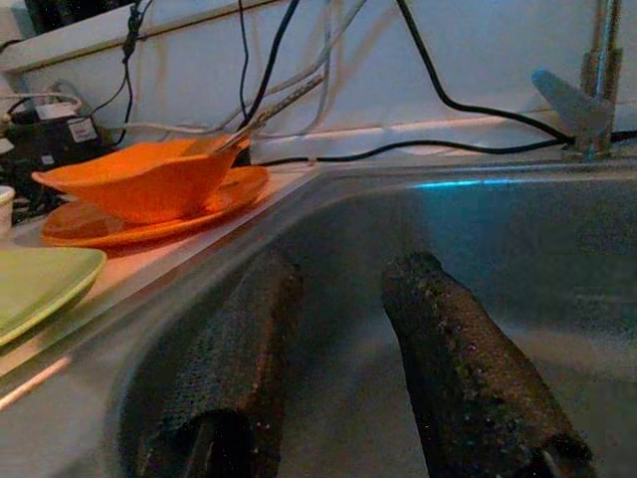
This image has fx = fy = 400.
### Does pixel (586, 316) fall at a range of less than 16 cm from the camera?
No.

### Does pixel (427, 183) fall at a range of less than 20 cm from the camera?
No.

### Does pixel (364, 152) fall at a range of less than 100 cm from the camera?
Yes.

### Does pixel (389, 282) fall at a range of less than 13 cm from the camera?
Yes.

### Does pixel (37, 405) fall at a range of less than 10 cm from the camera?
No.

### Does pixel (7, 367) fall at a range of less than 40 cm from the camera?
Yes.

